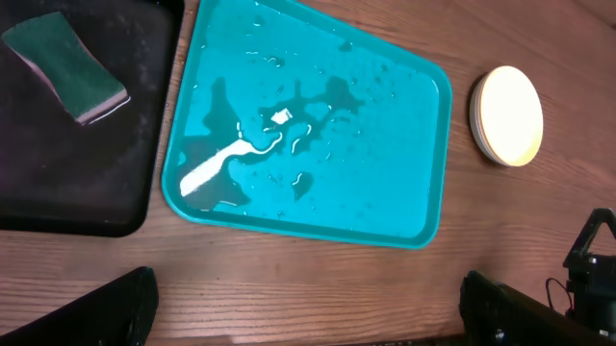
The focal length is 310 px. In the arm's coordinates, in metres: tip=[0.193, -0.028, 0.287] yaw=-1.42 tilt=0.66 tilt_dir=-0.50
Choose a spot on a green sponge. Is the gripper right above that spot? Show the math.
Green sponge: at (43, 39)
Spot straight below the gripper: (199, 214)
Error right in the picture: about -0.143 m
Error up in the picture: about 0.164 m
Picture right, in the arm's axes = (cos(yaw), sin(yaw)) = (cos(-1.42), sin(-1.42)) = (0.150, -0.989)
Picture up, in the arm's axes = (-sin(yaw), cos(yaw)) = (0.989, 0.150)
Move = error right * picture right + error up * picture up = -0.143 * (0.150, -0.989) + 0.164 * (0.989, 0.150) = (0.141, 0.166) m
Goal = tip + move = (0.193, -0.028) + (0.141, 0.166) = (0.334, 0.138) m
Length of the move = sqrt(0.141^2 + 0.166^2) = 0.218 m
Lined up (within 0.02 m)? 0.218 >= 0.02, so no
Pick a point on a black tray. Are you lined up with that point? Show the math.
Black tray: at (78, 168)
Spot straight below the gripper: (199, 214)
Error right in the picture: about -0.118 m
Error up in the picture: about 0.048 m
Picture right, in the arm's axes = (cos(yaw), sin(yaw)) = (cos(-1.42), sin(-1.42)) = (0.150, -0.989)
Picture up, in the arm's axes = (-sin(yaw), cos(yaw)) = (0.989, 0.150)
Move = error right * picture right + error up * picture up = -0.118 * (0.150, -0.989) + 0.048 * (0.989, 0.150) = (0.030, 0.124) m
Goal = tip + move = (0.193, -0.028) + (0.030, 0.124) = (0.223, 0.096) m
Length of the move = sqrt(0.030^2 + 0.124^2) = 0.128 m
Lined up (within 0.02 m)? 0.128 >= 0.02, so no
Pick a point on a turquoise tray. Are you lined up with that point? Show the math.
Turquoise tray: at (306, 154)
Spot straight below the gripper: (199, 214)
Error right in the picture: about 0.136 m
Error up in the picture: about 0.077 m
Picture right, in the arm's axes = (cos(yaw), sin(yaw)) = (cos(-1.42), sin(-1.42)) = (0.150, -0.989)
Picture up, in the arm's axes = (-sin(yaw), cos(yaw)) = (0.989, 0.150)
Move = error right * picture right + error up * picture up = 0.136 * (0.150, -0.989) + 0.077 * (0.989, 0.150) = (0.097, -0.123) m
Goal = tip + move = (0.193, -0.028) + (0.097, -0.123) = (0.290, -0.151) m
Length of the move = sqrt(0.097^2 + (-0.123)^2) = 0.157 m
Lined up (within 0.02 m)? 0.157 >= 0.02, so no
